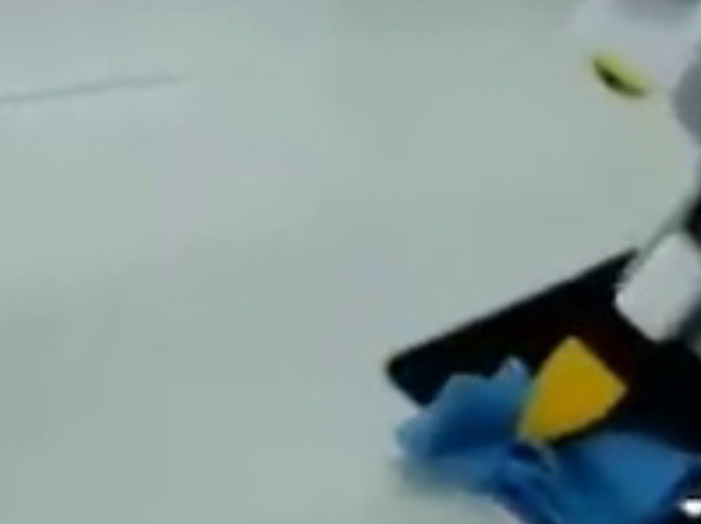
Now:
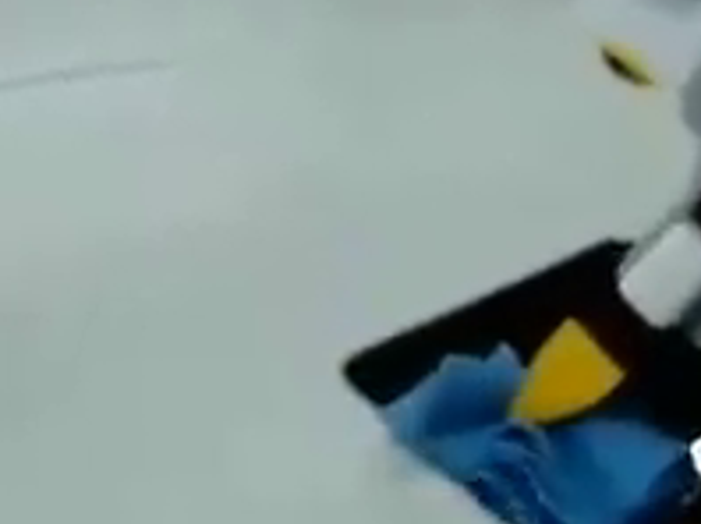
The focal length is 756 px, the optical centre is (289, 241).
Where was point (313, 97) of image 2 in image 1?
[332, 112]
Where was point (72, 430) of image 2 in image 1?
[94, 436]
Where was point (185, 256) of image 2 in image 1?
[206, 268]
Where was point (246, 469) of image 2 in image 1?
[265, 476]
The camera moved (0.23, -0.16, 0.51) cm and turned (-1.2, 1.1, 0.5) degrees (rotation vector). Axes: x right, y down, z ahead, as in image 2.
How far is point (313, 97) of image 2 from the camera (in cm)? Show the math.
Same point in image 1: (332, 112)
Lens distortion: small
Without the rotation = (332, 112) rotated by (1.2, -1.1, -0.5) degrees = (316, 95)
Shift in x = 316 − 313 = 3 px, too small to triangulate
Depth ≈ 59.7 cm
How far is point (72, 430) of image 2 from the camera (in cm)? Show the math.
Same point in image 1: (94, 436)
Lens distortion: too large to triangulate
Depth ≈ 26.6 cm
